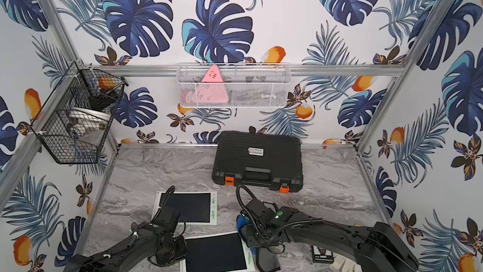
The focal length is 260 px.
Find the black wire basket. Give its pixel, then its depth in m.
(74, 127), 0.847 m
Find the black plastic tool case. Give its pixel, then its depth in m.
(250, 159), 1.109 m
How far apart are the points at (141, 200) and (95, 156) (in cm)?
33.0
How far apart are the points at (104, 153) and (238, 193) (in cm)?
77.8
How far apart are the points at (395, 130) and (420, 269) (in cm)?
51.7
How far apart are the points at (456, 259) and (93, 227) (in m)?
1.21
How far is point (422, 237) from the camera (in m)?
0.88
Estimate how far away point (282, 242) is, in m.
0.64
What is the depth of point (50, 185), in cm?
82.8
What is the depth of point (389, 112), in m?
1.07
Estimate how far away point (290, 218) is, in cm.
62.4
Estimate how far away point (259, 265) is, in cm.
85.4
